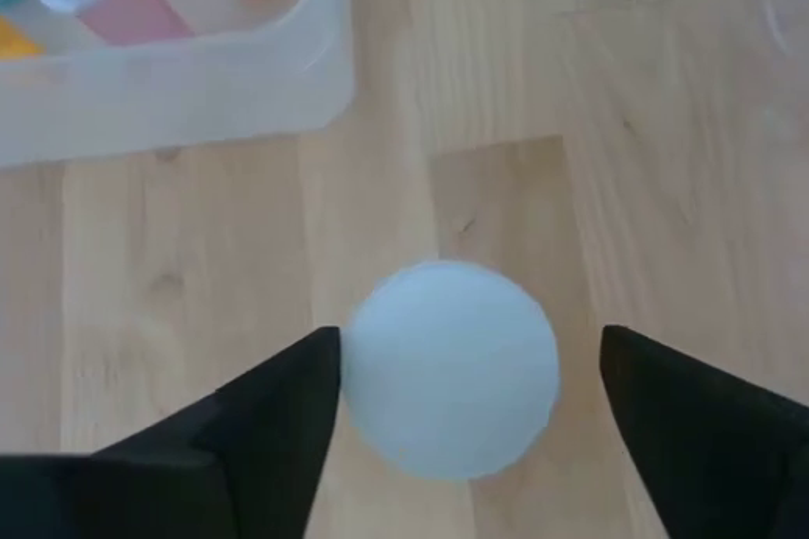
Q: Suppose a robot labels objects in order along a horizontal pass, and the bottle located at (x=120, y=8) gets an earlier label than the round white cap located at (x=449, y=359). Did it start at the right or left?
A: Left
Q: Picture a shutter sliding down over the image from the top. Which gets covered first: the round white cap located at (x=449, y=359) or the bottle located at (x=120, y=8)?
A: The bottle
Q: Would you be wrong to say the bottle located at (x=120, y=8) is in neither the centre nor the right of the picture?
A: No
